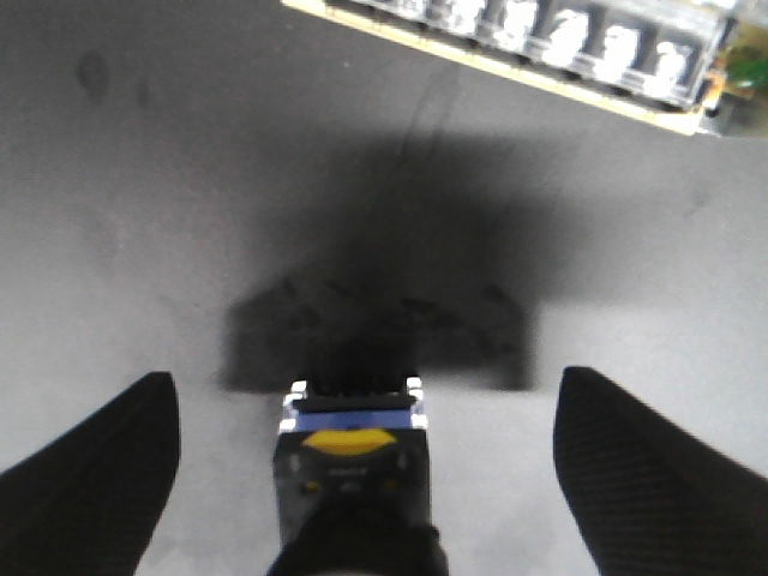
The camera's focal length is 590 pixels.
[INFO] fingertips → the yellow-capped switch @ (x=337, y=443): 1.1 centimeters.
